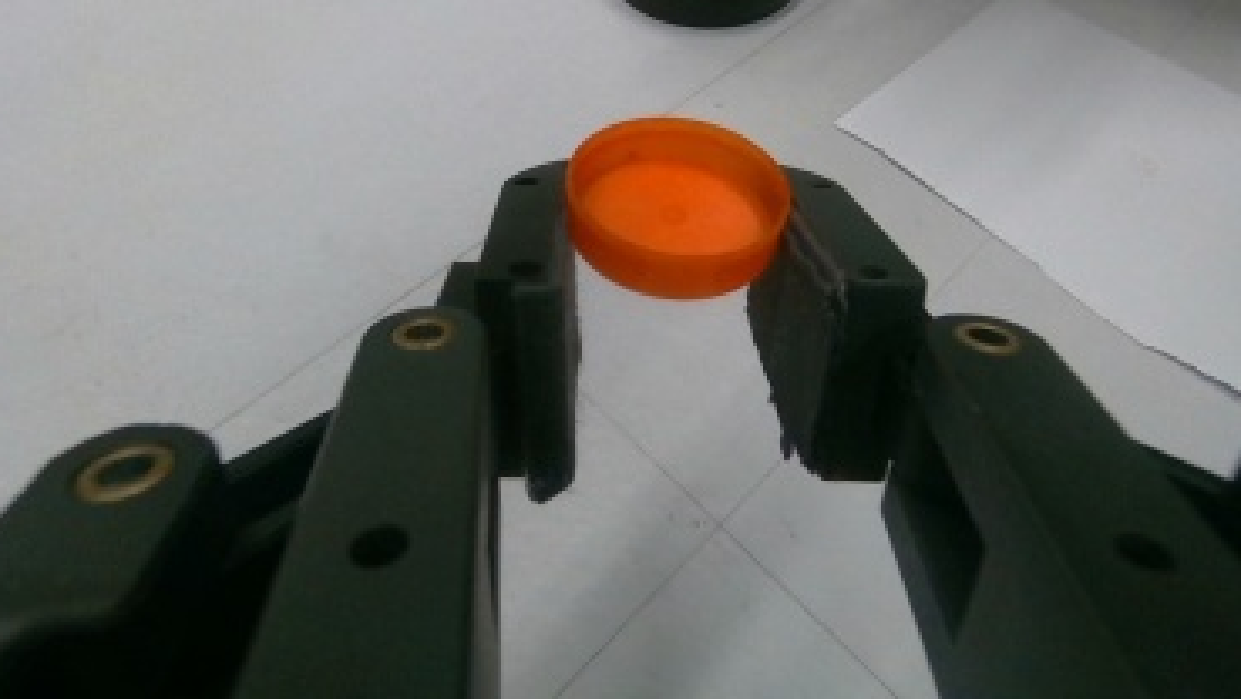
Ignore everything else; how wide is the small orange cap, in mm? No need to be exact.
About 31 mm.

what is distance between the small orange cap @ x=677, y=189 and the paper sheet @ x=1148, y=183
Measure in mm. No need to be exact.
About 171 mm.

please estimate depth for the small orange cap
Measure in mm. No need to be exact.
About 108 mm.

